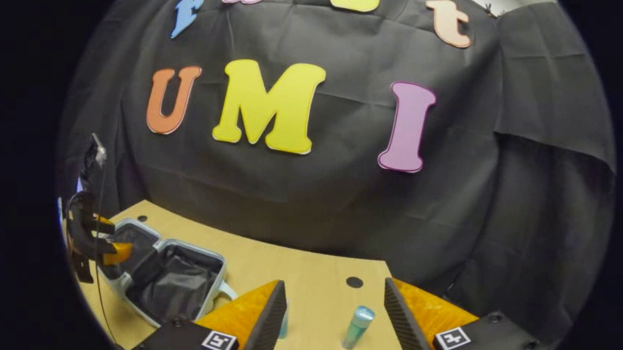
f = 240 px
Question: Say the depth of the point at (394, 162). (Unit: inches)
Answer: ~27.4 in

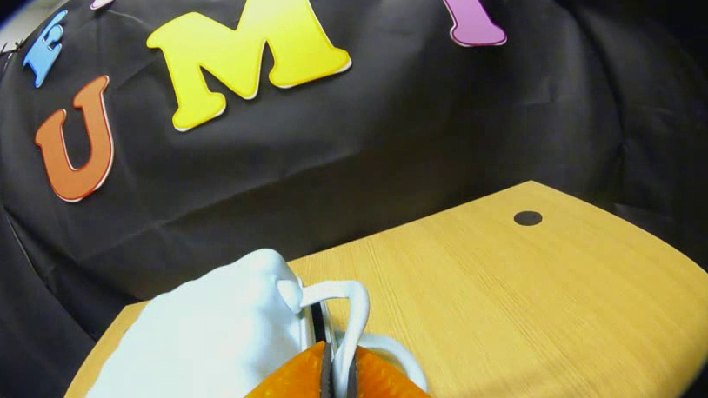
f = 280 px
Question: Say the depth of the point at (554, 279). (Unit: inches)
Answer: ~10.6 in

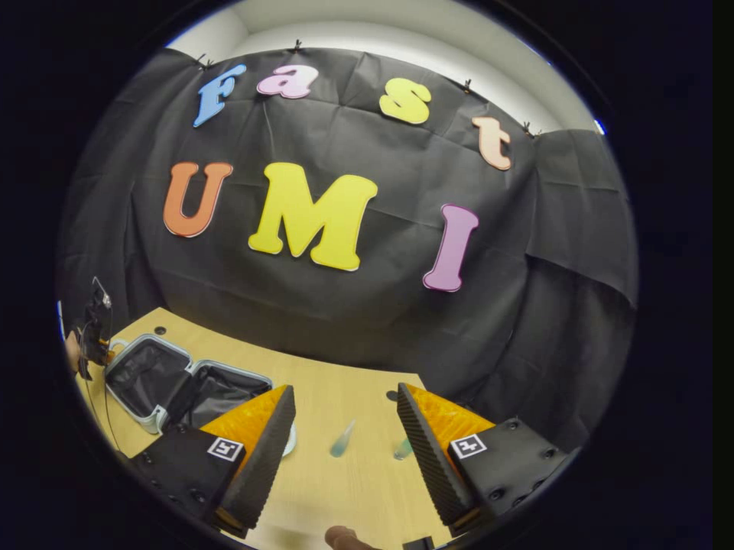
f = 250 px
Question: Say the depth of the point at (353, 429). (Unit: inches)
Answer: ~19.9 in

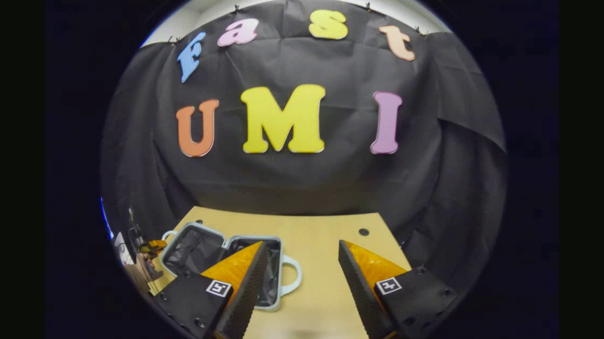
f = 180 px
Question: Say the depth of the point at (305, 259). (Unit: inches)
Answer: ~22.4 in

